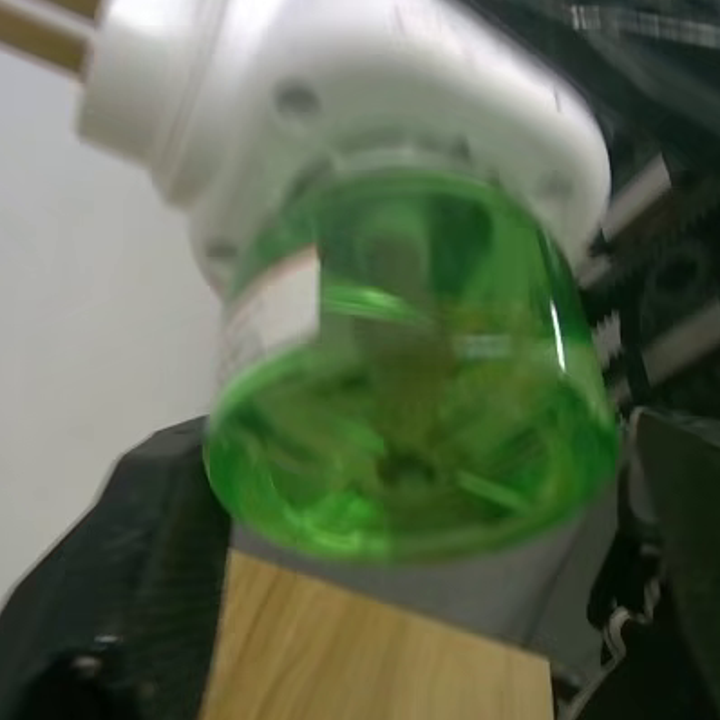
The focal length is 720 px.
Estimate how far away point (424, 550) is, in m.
0.092
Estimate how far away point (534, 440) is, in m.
0.082
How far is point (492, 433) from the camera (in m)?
0.081
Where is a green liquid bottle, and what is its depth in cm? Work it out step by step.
Location: (360, 458)
Edges: (411, 170), (411, 559)
Span in the image = 559 - 170 = 389 px
Actual span ≈ 4.8 cm
Depth = focal length × actual span / span in the image = 720 × 4.8 / 389 = 8.9 cm
